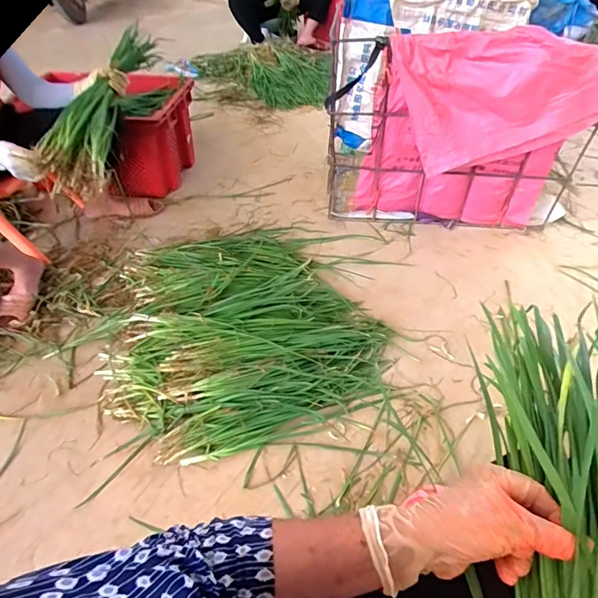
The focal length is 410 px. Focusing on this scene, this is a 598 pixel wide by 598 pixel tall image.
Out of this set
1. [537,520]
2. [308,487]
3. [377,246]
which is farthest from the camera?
[377,246]

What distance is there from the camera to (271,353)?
3.267 ft

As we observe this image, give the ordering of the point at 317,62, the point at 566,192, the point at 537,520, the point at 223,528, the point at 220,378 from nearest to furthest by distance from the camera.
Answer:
the point at 537,520 → the point at 223,528 → the point at 220,378 → the point at 566,192 → the point at 317,62

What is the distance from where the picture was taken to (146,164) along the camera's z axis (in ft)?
4.39

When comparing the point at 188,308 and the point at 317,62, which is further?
the point at 317,62

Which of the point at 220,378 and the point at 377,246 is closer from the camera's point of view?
the point at 220,378

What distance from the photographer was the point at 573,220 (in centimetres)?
150.2

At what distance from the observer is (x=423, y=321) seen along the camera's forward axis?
3.860ft

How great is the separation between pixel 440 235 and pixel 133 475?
3.823 ft

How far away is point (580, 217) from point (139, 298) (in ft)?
5.08

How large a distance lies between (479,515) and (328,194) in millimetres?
1293

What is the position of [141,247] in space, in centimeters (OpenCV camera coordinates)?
(-52.5, -17.1, 137.6)

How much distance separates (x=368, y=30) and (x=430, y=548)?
1622 mm

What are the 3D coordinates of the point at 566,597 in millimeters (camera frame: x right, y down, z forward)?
(203, 227, 315)

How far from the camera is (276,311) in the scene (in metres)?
1.08

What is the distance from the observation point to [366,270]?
1.31 m

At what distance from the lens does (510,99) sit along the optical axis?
109.0 centimetres

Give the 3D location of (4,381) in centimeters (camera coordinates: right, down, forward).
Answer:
(-76.2, 21.3, 107.2)

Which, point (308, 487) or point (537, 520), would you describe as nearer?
point (537, 520)

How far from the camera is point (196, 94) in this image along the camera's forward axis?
7.125 feet

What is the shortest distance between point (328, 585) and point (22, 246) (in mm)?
1217

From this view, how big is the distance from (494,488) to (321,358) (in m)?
0.69

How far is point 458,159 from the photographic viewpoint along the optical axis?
1205 millimetres
